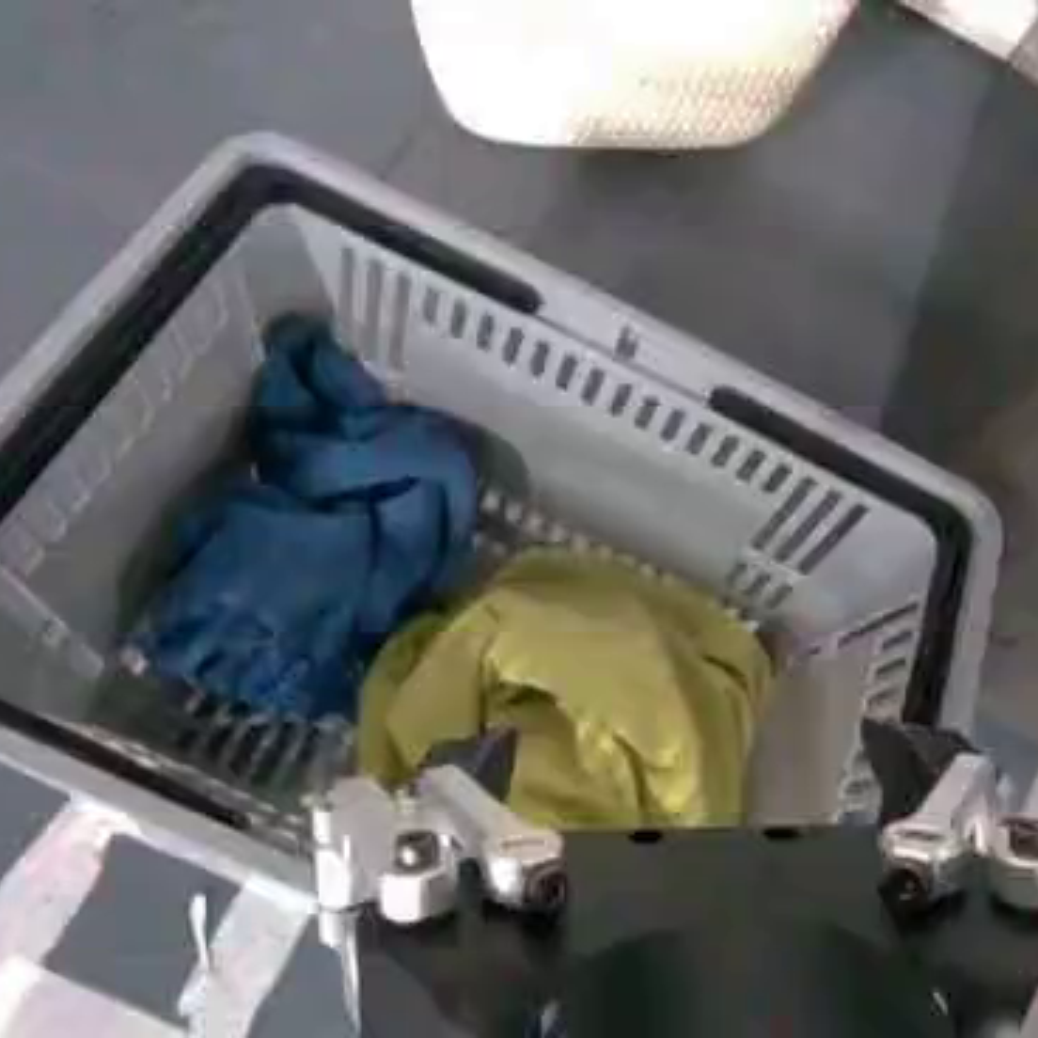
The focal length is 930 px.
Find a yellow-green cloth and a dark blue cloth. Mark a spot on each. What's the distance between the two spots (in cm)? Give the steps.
Yellow-green cloth: pixel (590, 658), depth ≈ 51.5 cm
Dark blue cloth: pixel (328, 542), depth ≈ 51.5 cm
Difference in the image plane ≈ 15.9 cm
Depth difference = 51.5 - 51.5 = 0.0 cm
Straight-line distance = sqrt(difference in the image plane^2 + depth difference^2) = sqrt(15.9^2 + 0.0^2) = 15.9 cm
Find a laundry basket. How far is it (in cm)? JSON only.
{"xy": [661, 458], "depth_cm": 54.9}
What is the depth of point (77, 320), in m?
0.429
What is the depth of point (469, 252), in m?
0.505
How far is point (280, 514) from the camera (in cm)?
51.0
